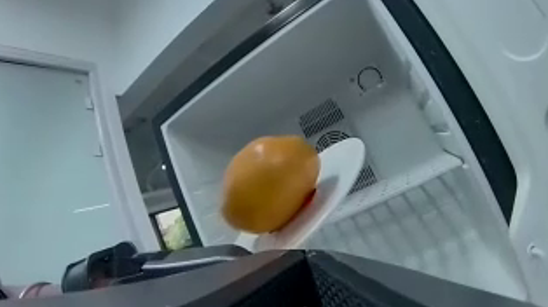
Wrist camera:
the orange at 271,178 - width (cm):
6
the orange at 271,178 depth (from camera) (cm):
17
